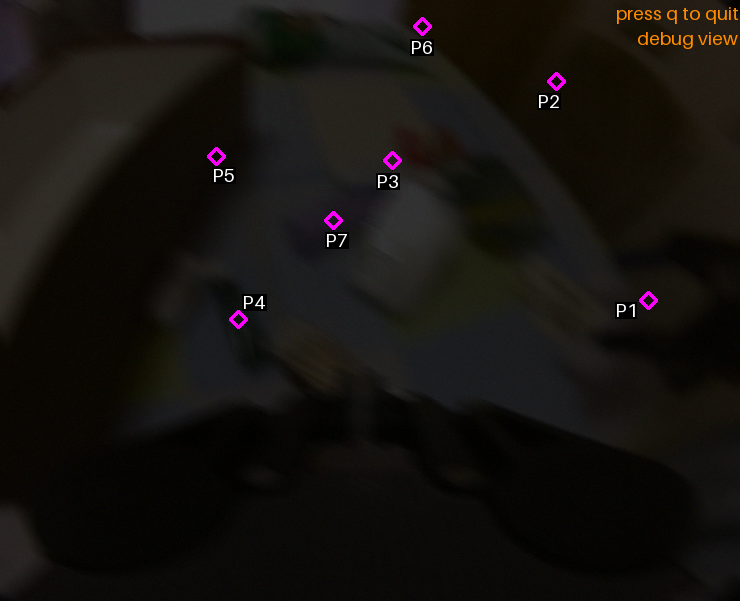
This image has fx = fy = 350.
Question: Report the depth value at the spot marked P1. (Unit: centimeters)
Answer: about 66.3 cm

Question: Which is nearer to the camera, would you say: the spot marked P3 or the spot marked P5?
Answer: the spot marked P5

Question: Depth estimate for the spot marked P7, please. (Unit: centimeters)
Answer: about 25.2 cm

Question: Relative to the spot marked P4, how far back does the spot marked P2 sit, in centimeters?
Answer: about 46.7 cm

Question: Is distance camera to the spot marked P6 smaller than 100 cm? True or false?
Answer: true

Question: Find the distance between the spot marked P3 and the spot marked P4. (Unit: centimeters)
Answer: about 22.7 cm

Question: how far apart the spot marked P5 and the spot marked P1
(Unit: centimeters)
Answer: about 95.7 cm

